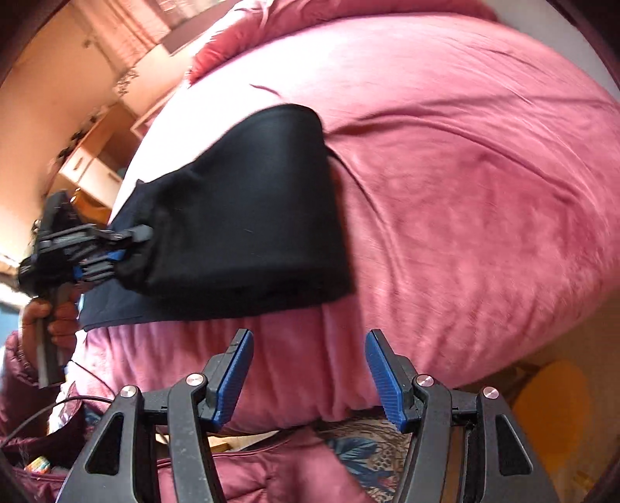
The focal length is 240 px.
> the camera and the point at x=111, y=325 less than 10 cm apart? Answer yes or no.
no
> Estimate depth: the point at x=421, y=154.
17.5 cm
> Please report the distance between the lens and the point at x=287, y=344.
17.3 cm
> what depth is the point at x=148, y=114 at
119.6 cm
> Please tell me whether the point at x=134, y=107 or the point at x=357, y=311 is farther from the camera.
the point at x=134, y=107
